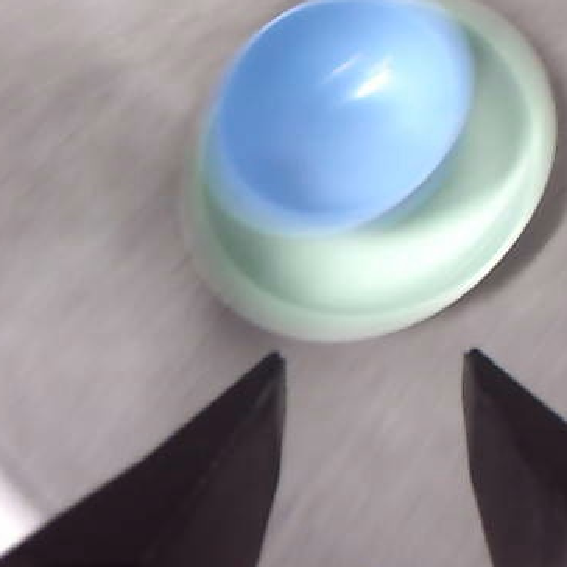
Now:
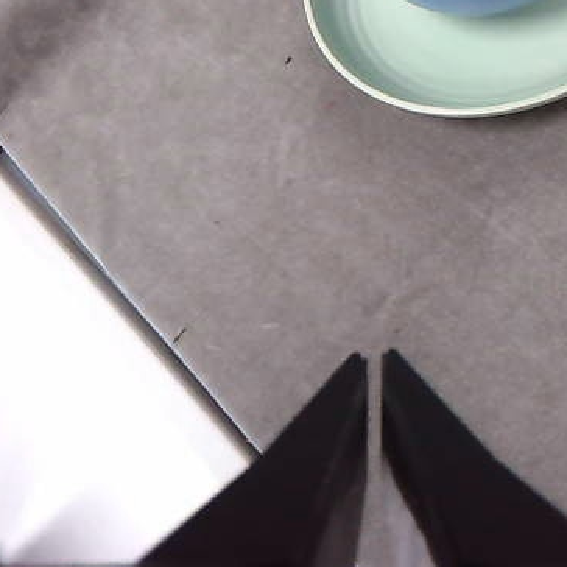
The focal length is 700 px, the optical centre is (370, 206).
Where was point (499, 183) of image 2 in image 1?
[386, 389]
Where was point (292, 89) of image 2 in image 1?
[187, 297]
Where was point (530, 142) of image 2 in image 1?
[410, 347]
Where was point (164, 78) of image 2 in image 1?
[61, 288]
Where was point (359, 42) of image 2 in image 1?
[247, 251]
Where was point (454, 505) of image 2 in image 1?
on the gripper
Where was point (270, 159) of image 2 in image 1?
[170, 371]
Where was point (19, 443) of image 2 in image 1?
out of view
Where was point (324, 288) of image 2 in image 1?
hidden
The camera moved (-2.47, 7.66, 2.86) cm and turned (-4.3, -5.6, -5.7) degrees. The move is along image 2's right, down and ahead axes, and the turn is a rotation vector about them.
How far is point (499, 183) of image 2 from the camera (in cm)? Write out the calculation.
In image 1: (386, 389)
Lens distortion: small
Without the rotation = (386, 389) rotated by (4.3, 5.6, 5.7) degrees = (438, 339)
Shift in y = 339 - 183 = 156 px
Pixels from centre = 339 - 206 = 133 px
Depth = (focal length · move down - pixels from centre · move ahead) / shift = (700 · 7.66 - 133 · 2.86) / 156 = (5362 - 380.38) / 156 = 4981.62 / 156 = 31.9 cm
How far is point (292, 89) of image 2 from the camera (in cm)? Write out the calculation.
In image 1: (187, 297)
Lens distortion: small
Without the rotation = (187, 297) rotated by (4.3, 5.6, 5.7) degrees = (254, 228)
Shift in y = 228 - 89 = 139 px
Pixels from centre = 228 - 206 = 22 px
Depth = (focal length · move down - pixels from centre · move ahead) / shift = (700 · 7.66 - 22 · 2.86) / 139 = (5362 - 62.92) / 139 = 5299.08 / 139 = 38.1 cm
